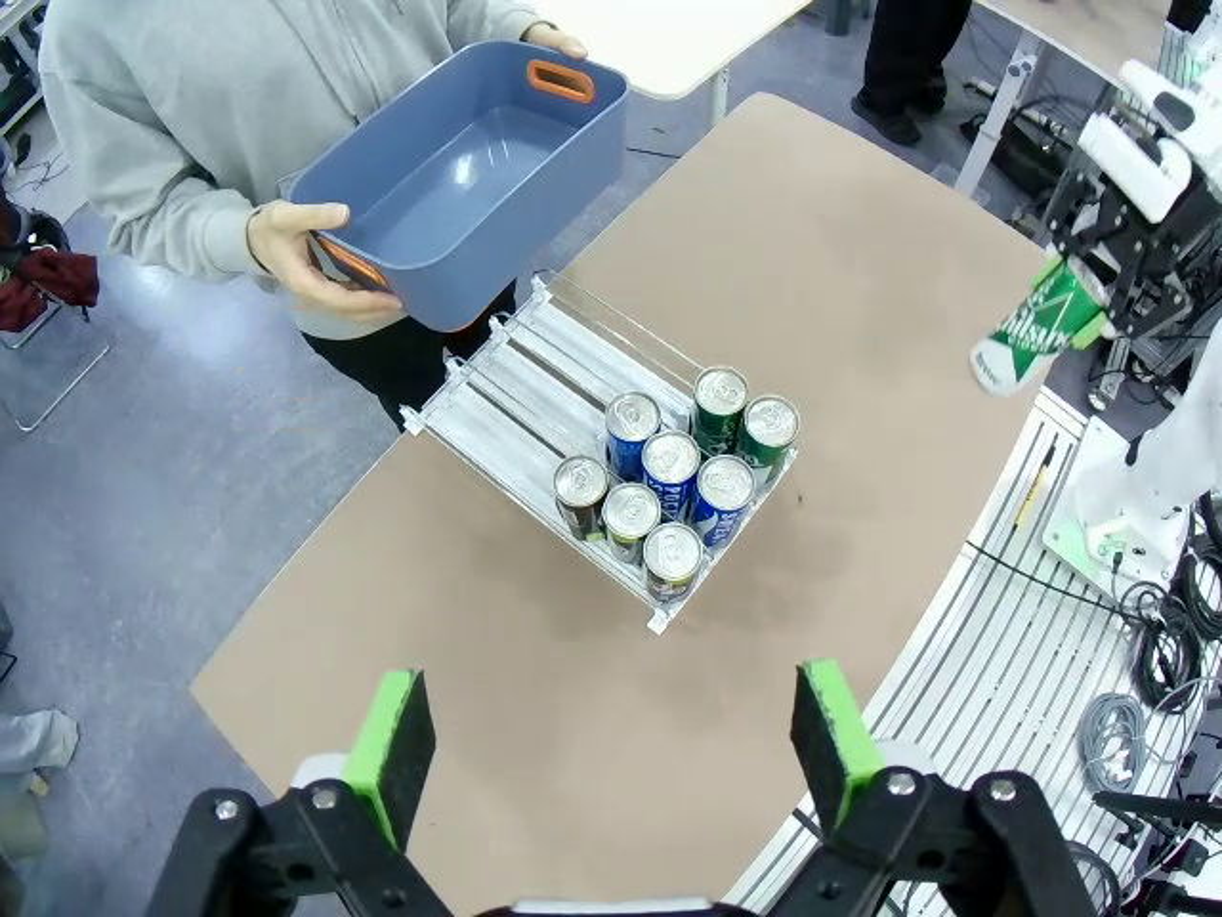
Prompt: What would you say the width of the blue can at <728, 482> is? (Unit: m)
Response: Approx. 0.047 m.

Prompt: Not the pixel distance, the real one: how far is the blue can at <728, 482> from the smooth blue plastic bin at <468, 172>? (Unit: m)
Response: Approx. 0.408 m.

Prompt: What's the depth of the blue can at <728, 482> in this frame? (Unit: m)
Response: Approx. 0.597 m.

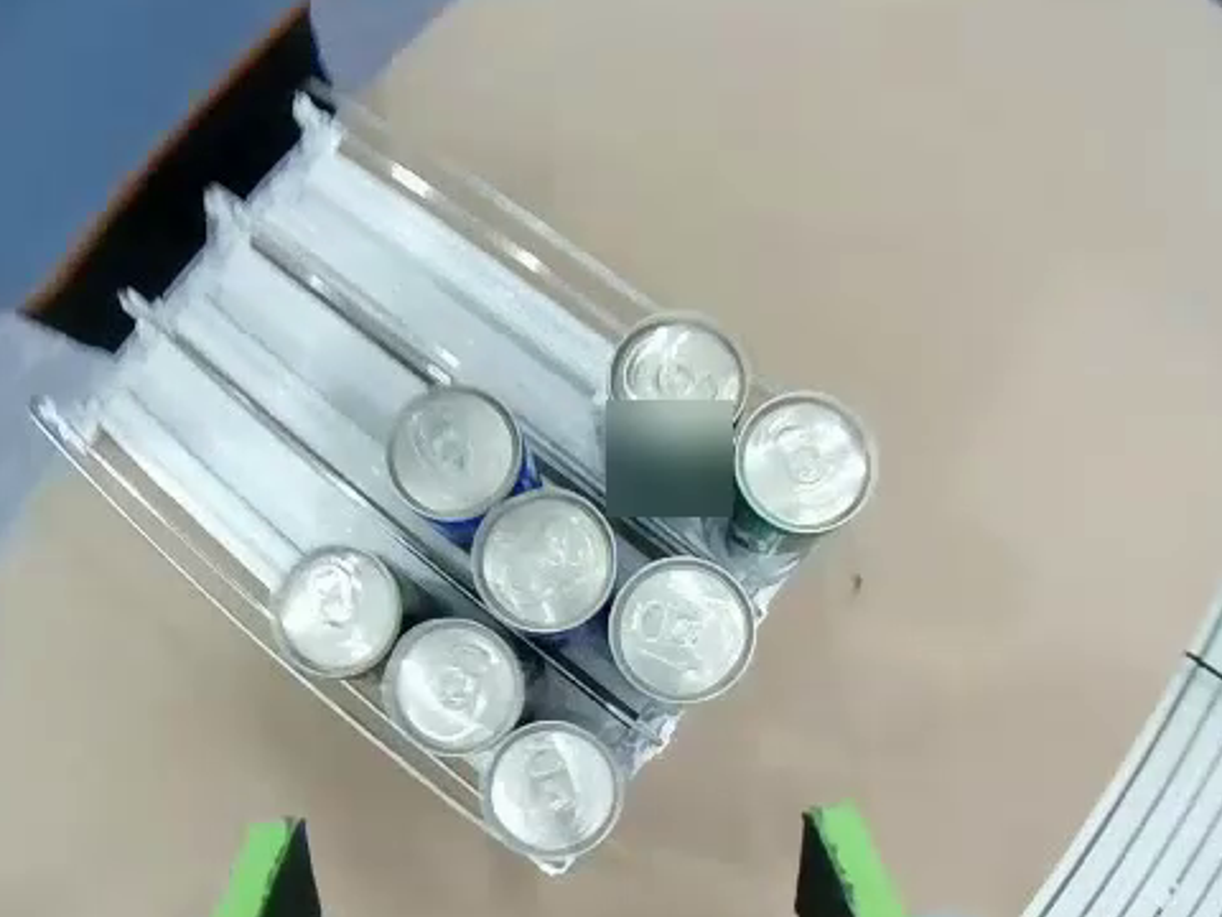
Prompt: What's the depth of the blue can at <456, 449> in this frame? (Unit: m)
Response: Approx. 0.333 m.

